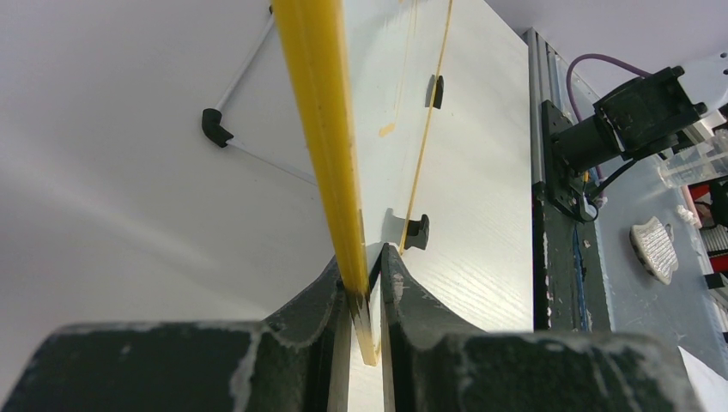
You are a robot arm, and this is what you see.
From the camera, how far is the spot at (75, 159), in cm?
Roughly 18.1 cm
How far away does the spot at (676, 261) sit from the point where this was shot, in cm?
Roughly 59.4 cm
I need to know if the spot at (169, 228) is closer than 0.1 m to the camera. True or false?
False
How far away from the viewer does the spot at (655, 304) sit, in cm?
Roughly 52.3 cm
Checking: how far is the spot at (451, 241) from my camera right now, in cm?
Roughly 32.3 cm
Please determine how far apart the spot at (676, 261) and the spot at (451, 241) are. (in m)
Roughly 0.508 m
